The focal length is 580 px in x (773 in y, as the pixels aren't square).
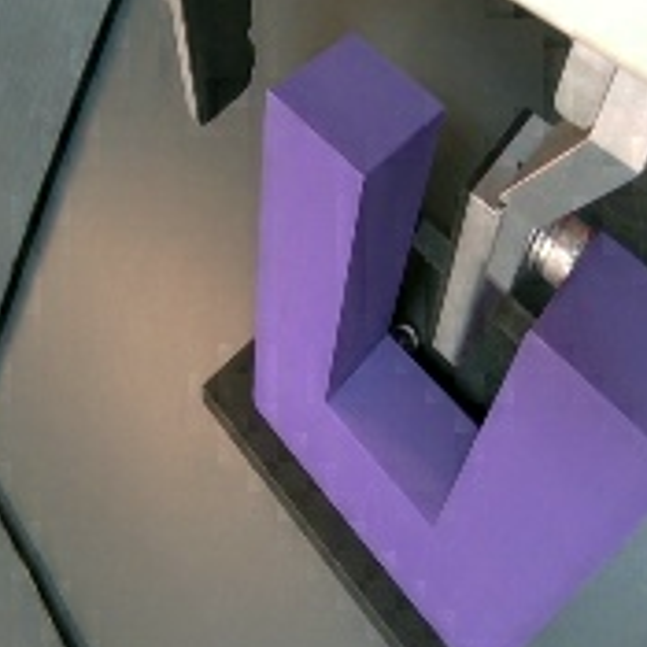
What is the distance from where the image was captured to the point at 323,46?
23.0 cm

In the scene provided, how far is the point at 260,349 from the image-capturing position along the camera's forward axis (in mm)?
184

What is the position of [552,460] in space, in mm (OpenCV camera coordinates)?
(44, 20, 114)

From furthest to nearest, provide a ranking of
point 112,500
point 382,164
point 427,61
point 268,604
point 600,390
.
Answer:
point 112,500
point 268,604
point 427,61
point 382,164
point 600,390

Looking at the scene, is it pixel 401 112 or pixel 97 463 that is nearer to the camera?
pixel 401 112

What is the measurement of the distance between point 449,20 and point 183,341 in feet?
0.492

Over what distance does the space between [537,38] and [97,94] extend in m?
0.208

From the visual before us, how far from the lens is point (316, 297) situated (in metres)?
0.150

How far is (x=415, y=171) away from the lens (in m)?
0.140

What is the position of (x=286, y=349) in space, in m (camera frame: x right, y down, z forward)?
(-0.011, 0.006, 0.172)

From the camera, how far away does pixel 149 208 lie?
27.0cm

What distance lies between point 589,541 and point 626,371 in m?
0.029

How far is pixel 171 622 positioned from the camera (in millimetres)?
262

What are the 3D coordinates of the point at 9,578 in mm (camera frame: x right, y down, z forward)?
(-167, 102, 297)

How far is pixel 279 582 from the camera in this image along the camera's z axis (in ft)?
0.778

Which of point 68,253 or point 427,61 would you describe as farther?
point 68,253

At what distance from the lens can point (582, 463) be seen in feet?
0.359

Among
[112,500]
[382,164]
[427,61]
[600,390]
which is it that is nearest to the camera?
[600,390]

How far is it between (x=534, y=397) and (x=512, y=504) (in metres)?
0.025

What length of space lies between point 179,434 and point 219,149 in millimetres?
98

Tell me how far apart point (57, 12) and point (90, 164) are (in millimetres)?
56

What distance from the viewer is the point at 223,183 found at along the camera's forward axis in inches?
9.89

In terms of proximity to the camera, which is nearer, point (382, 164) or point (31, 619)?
point (382, 164)
